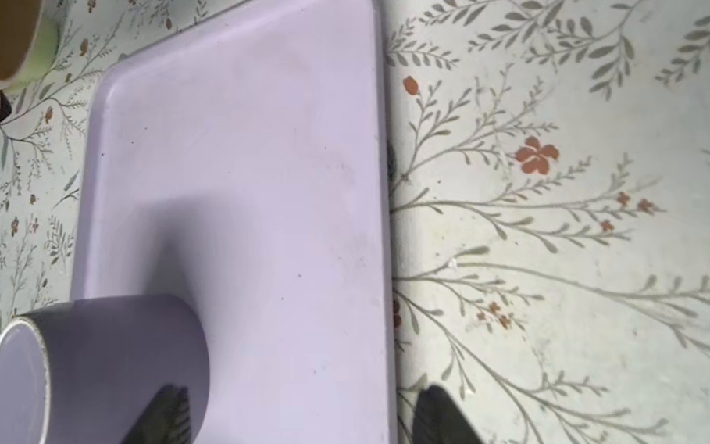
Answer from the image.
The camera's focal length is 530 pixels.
Query: Which is the more distant of the point at [155, 426] and the point at [294, 94]? Return JSON.
Result: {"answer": "point at [294, 94]"}
Query: Which is the more distant of the point at [416, 96] and the point at [272, 422]? Return JSON.
Result: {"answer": "point at [272, 422]"}
Query: Which is the more distant of the point at [344, 219] and the point at [692, 216]? Return JSON.
Result: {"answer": "point at [344, 219]"}
Query: Estimate, in the real 3D scene, the distance from the point at [344, 219] to the point at [272, 422]. In inches, please. Return JSON.
Result: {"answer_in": 3.9}
Query: So how far away from us is the point at [53, 323] in this picture (inches)? Return JSON.
Result: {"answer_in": 9.9}
Query: Give an estimate of the distance between the point at [155, 426] and the point at [416, 96]. In inches, please. Return JSON.
Result: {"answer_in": 7.2}
